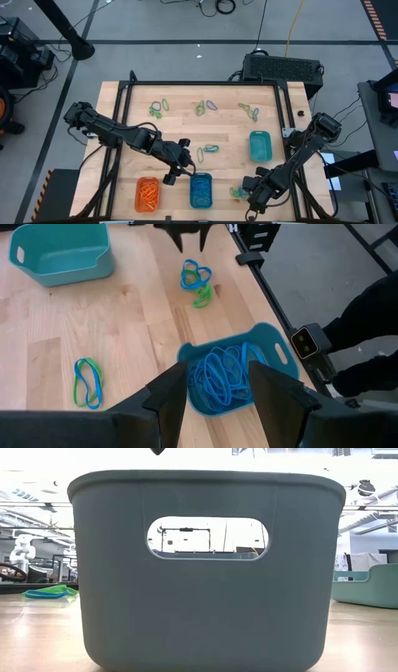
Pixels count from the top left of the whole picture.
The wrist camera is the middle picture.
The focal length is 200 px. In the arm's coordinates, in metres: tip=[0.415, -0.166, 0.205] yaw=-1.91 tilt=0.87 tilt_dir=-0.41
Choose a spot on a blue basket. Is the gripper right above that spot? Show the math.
Blue basket: at (283, 351)
Where the gripper would land: (196, 422)
Offset right in the image ≈ 0.121 m
Offset up in the image ≈ 0.089 m
Image right, in the arm's axes = (cos(yaw), sin(yaw)) = (cos(-1.91), sin(-1.91)) = (-0.333, -0.943)
Image up, in the arm's axes = (-sin(yaw), cos(yaw)) = (0.943, -0.333)
Move = offset right × image right + offset up × image up = 0.121 × (-0.333, -0.943) + 0.089 × (0.943, -0.333) = (0.044, -0.144) m
Target = tip + move = (0.415, -0.166) + (0.044, -0.144) = (0.459, -0.310) m
Length of the move = √(0.044² + (-0.144)²) = 0.151 m
Lined up (within 0.02 m)? 0.151 ≥ 0.02, so no
